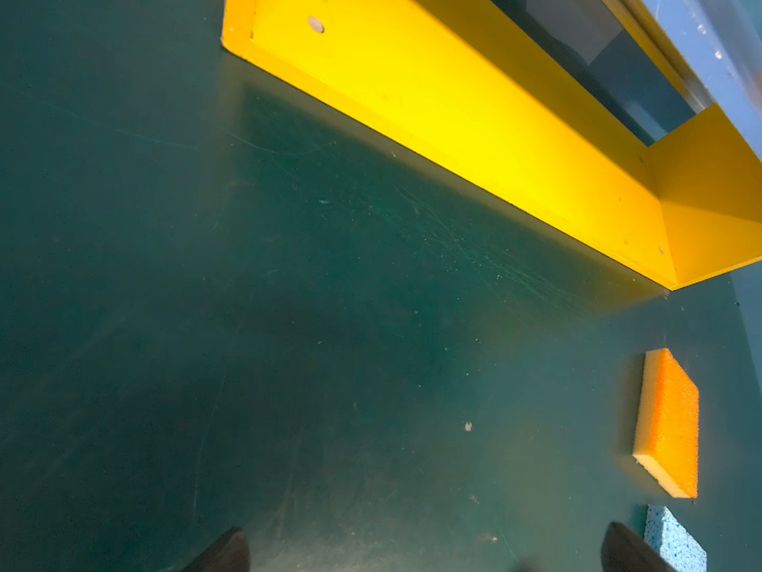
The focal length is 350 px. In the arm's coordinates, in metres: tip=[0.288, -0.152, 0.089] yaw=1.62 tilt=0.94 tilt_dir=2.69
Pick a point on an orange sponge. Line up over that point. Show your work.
Orange sponge: pixel (664, 452)
Going straight down, the gripper lands at: (323, 511)
Error right in the picture ≈ 0.288 m
Error up in the picture ≈ 0.025 m
Picture right, in the arm's axes = (cos(yaw), sin(yaw)) = (cos(1.62), sin(1.62)) = (-0.049, 0.999)
Picture up, in the arm's axes = (-sin(yaw), cos(yaw)) = (-0.999, -0.049)
Move = error right * picture right + error up * picture up = 0.288 * (-0.049, 0.999) + 0.025 * (-0.999, -0.049) = (-0.039, 0.286) m
New position = tip + move = (0.288, -0.152) + (-0.039, 0.286) = (0.249, 0.134) m
Distance to move = sqrt((-0.039)^2 + 0.286^2) = 0.289 m
Lined up already (within 0.02 m)? 0.289 >= 0.02, so no
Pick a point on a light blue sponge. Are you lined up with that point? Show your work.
Light blue sponge: pixel (668, 537)
Going straight down, the gripper lands at: (323, 511)
Error right in the picture ≈ 0.281 m
Error up in the picture ≈ -0.036 m
Picture right, in the arm's axes = (cos(yaw), sin(yaw)) = (cos(1.62), sin(1.62)) = (-0.049, 0.999)
Picture up, in the arm's axes = (-sin(yaw), cos(yaw)) = (-0.999, -0.049)
Move = error right * picture right + error up * picture up = 0.281 * (-0.049, 0.999) + (-0.036) * (-0.999, -0.049) = (0.022, 0.282) m
New position = tip + move = (0.288, -0.152) + (0.022, 0.282) = (0.310, 0.130) m
Distance to move = sqrt(0.022^2 + 0.282^2) = 0.283 m
Lined up (within 0.02 m)? 0.283 >= 0.02, so no
